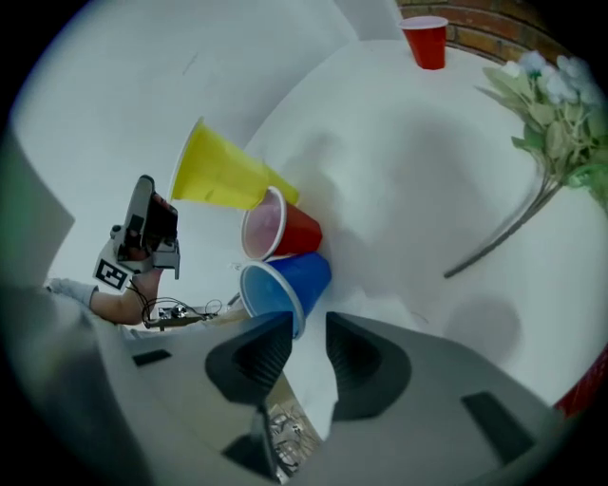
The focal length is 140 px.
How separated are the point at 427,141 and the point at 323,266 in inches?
7.24

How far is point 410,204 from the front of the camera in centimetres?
12.1

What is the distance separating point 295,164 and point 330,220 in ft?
0.436

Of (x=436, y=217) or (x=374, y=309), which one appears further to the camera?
(x=374, y=309)

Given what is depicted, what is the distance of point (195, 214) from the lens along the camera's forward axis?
62.9 cm

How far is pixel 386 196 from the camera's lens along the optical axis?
137mm

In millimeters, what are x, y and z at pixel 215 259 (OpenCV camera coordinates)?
(-748, 139, 983)

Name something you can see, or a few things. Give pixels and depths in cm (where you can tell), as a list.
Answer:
- yellow cups (222, 175): 9.3 cm
- red cup (281, 228): 11.5 cm
- blue cup (285, 280)

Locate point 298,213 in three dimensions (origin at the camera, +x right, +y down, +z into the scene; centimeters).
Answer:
(-1.3, -2.9, 14.3)

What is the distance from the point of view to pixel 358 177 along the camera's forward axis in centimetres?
15.8

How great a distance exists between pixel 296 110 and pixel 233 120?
0.294m

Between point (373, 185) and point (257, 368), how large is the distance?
0.614 feet

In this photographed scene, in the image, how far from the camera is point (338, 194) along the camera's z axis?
17.2 cm

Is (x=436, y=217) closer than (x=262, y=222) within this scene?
Yes

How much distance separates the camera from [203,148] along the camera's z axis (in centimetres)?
7.4

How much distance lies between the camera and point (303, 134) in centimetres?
23.4

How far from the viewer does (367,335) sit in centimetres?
6.2

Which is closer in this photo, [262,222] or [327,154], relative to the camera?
[262,222]
